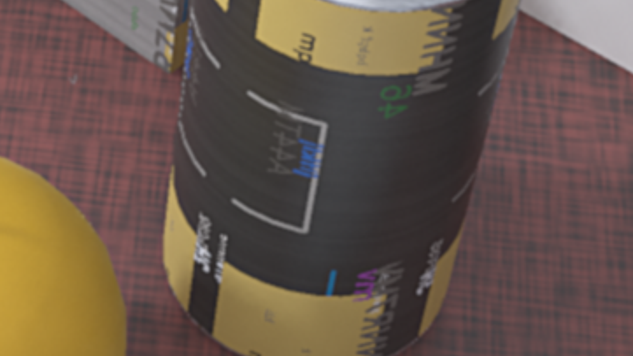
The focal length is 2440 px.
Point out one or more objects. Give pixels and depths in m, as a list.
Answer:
- can (341, 67): 0.472 m

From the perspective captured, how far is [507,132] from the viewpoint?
60.6 cm

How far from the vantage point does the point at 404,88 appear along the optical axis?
18.81 inches

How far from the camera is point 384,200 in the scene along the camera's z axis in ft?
1.65

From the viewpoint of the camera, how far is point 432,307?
0.55 meters
